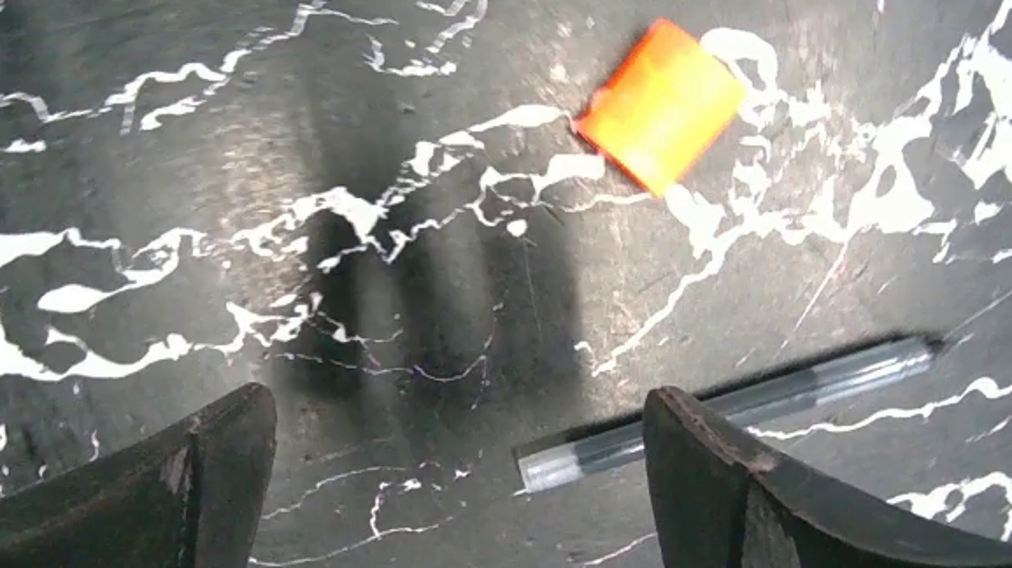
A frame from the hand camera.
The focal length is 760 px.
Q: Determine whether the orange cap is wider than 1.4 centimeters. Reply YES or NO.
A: YES.
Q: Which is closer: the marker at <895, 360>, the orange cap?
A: orange cap
